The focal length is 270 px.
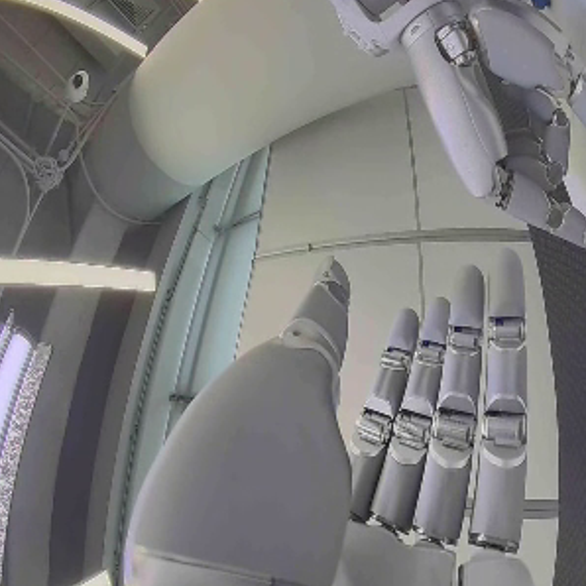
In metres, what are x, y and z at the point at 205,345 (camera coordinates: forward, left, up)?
(2.042, 0.694, -0.310)

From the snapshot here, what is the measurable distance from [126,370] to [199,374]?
1.826 ft

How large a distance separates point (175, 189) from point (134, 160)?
0.333 metres

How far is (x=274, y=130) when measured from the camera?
1.519m

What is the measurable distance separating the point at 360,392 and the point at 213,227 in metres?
1.880

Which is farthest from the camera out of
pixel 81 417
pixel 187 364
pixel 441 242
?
pixel 187 364

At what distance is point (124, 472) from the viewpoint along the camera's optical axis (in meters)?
1.474

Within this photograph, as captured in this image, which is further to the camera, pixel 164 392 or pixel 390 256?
pixel 164 392

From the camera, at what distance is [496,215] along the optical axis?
0.915 meters

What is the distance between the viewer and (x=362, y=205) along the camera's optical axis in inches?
49.93

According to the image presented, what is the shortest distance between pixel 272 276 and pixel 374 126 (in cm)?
89.4

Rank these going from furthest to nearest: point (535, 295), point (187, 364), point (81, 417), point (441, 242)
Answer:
1. point (187, 364)
2. point (81, 417)
3. point (441, 242)
4. point (535, 295)

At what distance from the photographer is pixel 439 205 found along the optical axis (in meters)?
1.066

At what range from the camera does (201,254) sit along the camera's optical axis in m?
2.267

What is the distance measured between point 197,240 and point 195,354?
30.34 inches

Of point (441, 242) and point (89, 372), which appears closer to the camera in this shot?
point (441, 242)

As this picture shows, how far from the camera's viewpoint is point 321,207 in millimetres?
1395

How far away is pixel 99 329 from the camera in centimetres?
170.3

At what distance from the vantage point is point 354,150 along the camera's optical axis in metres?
1.420

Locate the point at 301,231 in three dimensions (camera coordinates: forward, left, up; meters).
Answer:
(1.411, -0.044, 0.261)

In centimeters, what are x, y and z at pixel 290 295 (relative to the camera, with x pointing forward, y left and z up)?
(130.5, 1.5, -1.1)

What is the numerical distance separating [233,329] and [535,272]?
5.909 feet

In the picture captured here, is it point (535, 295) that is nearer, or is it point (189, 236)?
point (535, 295)
